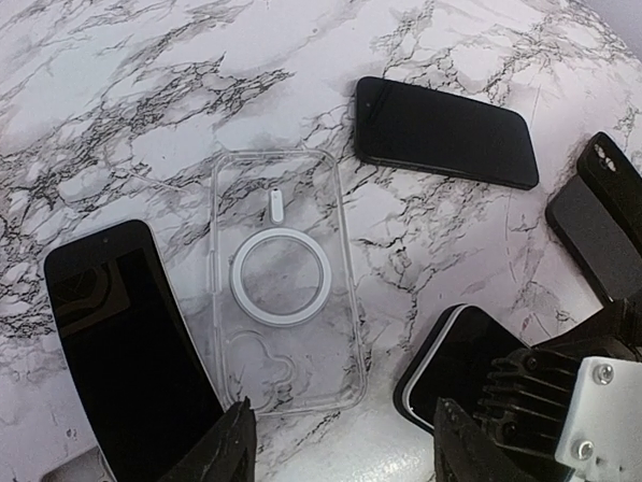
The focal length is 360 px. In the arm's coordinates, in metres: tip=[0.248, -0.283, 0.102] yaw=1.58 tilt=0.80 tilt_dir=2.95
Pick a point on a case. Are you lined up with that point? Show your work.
Case: pixel (287, 348)
Going straight down, the gripper lands at: (310, 391)
Gap right in the picture ≈ -0.012 m
Gap up in the picture ≈ 0.024 m
Picture right, in the arm's axes = (cos(yaw), sin(yaw)) = (cos(1.58), sin(1.58)) = (-0.009, 1.000)
Picture up, in the arm's axes = (-sin(yaw), cos(yaw)) = (-1.000, -0.009)
Move = gap right * picture right + gap up * picture up = -0.012 * (-0.009, 1.000) + 0.024 * (-1.000, -0.009) = (-0.024, -0.012) m
Goal = tip + move = (0.248, -0.283) + (-0.024, -0.012) = (0.224, -0.295) m
Distance to move = sqrt((-0.024)^2 + (-0.012)^2) = 0.027 m
Lined up (within 0.02 m)? 0.027 >= 0.02, so no
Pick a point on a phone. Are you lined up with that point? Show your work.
Phone: pixel (414, 127)
Going straight down, the gripper lands at: (310, 391)
Gap right in the picture ≈ 0.069 m
Gap up in the picture ≈ 0.166 m
Picture right, in the arm's axes = (cos(yaw), sin(yaw)) = (cos(1.58), sin(1.58)) = (-0.009, 1.000)
Picture up, in the arm's axes = (-sin(yaw), cos(yaw)) = (-1.000, -0.009)
Move = gap right * picture right + gap up * picture up = 0.069 * (-0.009, 1.000) + 0.166 * (-1.000, -0.009) = (-0.167, 0.068) m
Goal = tip + move = (0.248, -0.283) + (-0.167, 0.068) = (0.081, -0.215) m
Distance to move = sqrt((-0.167)^2 + 0.068^2) = 0.180 m
Lined up (within 0.02 m)? 0.180 >= 0.02, so no
